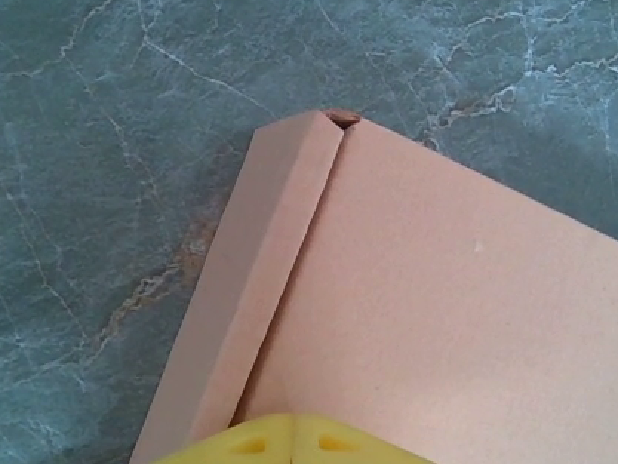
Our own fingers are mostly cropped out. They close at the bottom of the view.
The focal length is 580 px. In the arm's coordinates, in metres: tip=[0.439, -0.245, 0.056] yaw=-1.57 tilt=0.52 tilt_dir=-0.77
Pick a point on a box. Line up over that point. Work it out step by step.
Box: pixel (384, 292)
Going straight down, the gripper lands at: (224, 367)
Gap right in the image ~ 0.017 m
Gap up in the image ~ 0.023 m
Image right, in the arm's axes = (cos(yaw), sin(yaw)) = (cos(-1.57), sin(-1.57)) = (0.001, -1.000)
Image up, in the arm's axes = (-sin(yaw), cos(yaw)) = (1.000, 0.001)
Move = gap right * image right + gap up * image up = 0.017 * (0.001, -1.000) + 0.023 * (1.000, 0.001) = (0.023, -0.017) m
New position = tip + move = (0.439, -0.245) + (0.023, -0.017) = (0.462, -0.262) m
Distance to move = sqrt(0.023**2 + (-0.017)**2) = 0.029 m
Lined up to begin with (within 0.02 m)? 0.029 >= 0.02, so no
